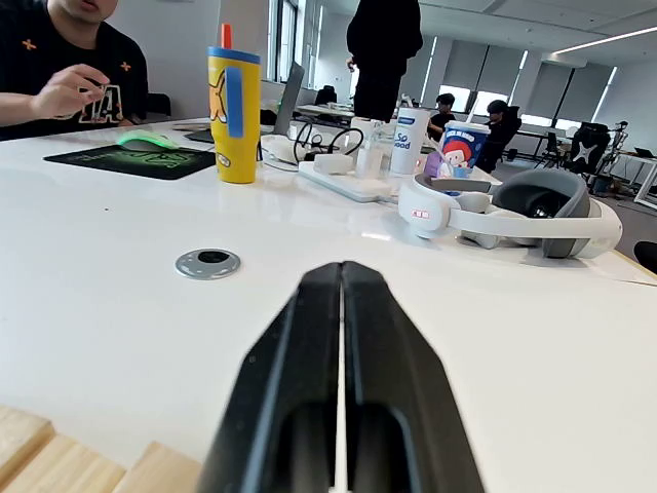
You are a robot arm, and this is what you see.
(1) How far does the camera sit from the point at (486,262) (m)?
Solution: It's roughly 0.398 m from the lens.
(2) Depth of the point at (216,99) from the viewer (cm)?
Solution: The point at (216,99) sits about 50.7 cm away.
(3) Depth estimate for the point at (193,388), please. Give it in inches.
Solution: That's 7.0 in.
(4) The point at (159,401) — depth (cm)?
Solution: Its depth is about 16.8 cm.
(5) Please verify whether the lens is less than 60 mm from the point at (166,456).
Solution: Nope
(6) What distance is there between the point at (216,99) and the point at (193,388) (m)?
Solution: It's about 0.484 m.
